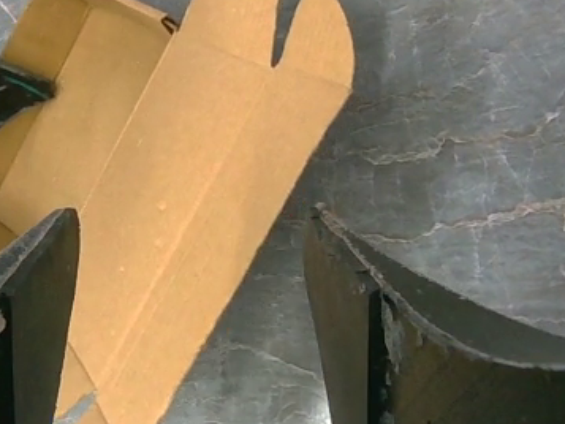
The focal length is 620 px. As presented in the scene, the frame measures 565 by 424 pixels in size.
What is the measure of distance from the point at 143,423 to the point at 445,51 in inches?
8.84

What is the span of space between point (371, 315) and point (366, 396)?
0.047 feet

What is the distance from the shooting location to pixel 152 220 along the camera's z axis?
0.299 metres

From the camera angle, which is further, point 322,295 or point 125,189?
point 125,189

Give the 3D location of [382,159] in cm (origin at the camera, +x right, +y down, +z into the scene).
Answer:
(4.9, -2.7, 32.0)

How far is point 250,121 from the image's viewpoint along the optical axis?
27.4 centimetres

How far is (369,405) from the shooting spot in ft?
0.329

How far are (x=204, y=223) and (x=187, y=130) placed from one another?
2.07 inches

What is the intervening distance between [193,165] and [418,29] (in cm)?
13.6

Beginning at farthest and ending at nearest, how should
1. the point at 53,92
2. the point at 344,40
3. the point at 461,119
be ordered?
the point at 53,92 > the point at 461,119 > the point at 344,40

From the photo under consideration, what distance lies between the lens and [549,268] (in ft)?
0.919

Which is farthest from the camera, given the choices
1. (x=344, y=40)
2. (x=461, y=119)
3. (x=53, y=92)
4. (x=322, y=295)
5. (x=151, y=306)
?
(x=53, y=92)

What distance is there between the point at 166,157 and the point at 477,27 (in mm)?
165

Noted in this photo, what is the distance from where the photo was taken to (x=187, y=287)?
10.70 inches

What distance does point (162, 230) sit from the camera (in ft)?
0.962

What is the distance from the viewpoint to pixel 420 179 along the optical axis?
31.0cm

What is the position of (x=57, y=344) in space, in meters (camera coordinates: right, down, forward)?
(-0.046, 0.027, 0.124)

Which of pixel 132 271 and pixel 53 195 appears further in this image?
pixel 53 195

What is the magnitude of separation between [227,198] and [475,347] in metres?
0.202

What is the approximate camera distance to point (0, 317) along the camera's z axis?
0.088 meters

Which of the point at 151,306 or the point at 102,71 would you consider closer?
the point at 151,306

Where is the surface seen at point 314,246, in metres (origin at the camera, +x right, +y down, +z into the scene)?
(0.006, 0.007, 0.136)

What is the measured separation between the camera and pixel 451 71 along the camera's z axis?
12.25 inches
